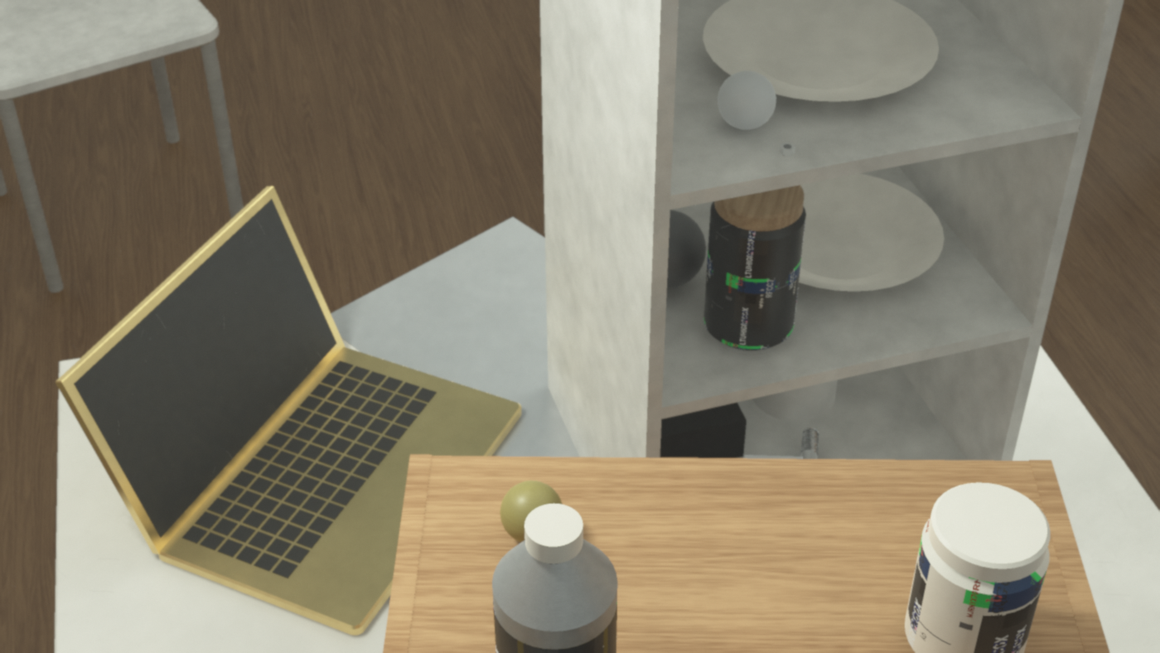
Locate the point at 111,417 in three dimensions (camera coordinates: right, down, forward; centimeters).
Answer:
(-39.7, 7.7, 133.7)

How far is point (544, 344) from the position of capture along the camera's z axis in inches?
63.79

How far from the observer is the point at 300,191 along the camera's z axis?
3.314 meters

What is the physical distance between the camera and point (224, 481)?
1.454 meters

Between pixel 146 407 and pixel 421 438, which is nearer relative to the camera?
pixel 146 407

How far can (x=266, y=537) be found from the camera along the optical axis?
139.9cm

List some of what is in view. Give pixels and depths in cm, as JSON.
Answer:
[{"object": "jar", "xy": [754, 268], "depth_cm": 122.3}, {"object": "bottle", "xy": [555, 589], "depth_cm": 81.4}]

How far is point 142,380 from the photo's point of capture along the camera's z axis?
136.6 cm

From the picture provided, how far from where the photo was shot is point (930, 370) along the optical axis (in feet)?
4.946

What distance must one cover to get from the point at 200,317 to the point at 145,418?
0.109 meters

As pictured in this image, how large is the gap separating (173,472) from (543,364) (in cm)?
38.9

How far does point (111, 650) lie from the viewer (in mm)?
1320

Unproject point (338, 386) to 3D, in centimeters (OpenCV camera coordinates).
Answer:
(-23.7, 5.9, 155.2)

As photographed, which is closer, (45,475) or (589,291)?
(589,291)

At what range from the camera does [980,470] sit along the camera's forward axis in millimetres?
1047

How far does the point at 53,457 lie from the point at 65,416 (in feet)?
4.077

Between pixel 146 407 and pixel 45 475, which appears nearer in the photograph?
pixel 146 407

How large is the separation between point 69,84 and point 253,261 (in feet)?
7.821
